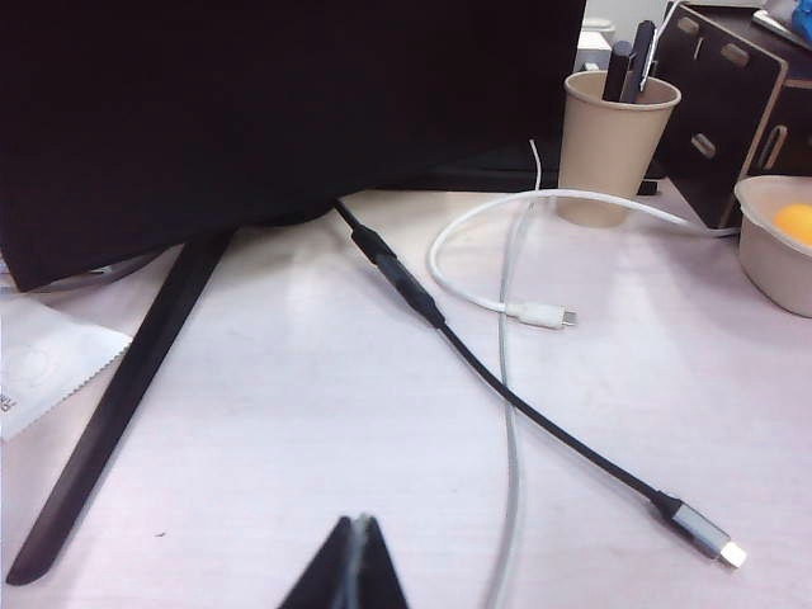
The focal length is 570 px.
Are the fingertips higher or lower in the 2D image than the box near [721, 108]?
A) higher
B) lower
B
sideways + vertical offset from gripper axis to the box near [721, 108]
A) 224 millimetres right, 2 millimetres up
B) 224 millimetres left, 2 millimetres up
A
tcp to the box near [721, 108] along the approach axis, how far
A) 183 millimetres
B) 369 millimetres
B
